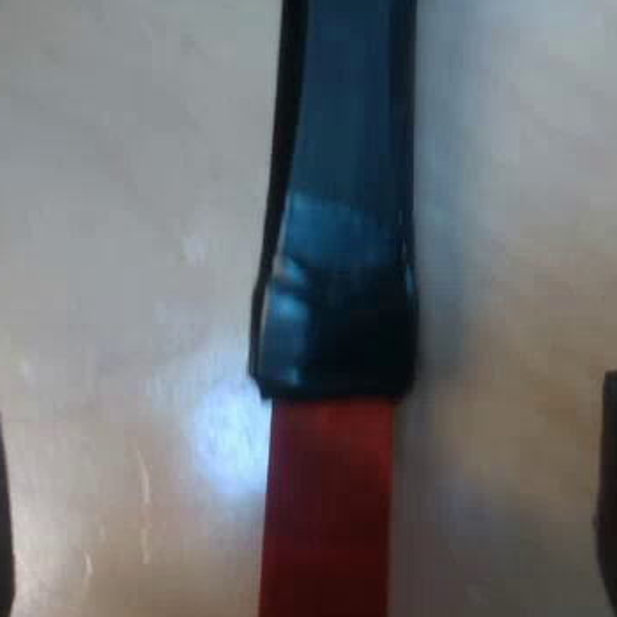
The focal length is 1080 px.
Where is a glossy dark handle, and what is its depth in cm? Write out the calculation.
Location: (333, 294)
Endpoints: (275, 152), (413, 154)
Size in pixels = sqrt((413 - 275)^2 + (154 - 152)^2) = 138 px
Actual size: about 2.1 cm
Depth = focal length * actual size / size in pixels = 1080 * 2.1 / 138 = 16.4 cm
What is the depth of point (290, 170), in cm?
15.6
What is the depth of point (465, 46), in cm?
18.7
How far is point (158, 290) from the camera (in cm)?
18.4
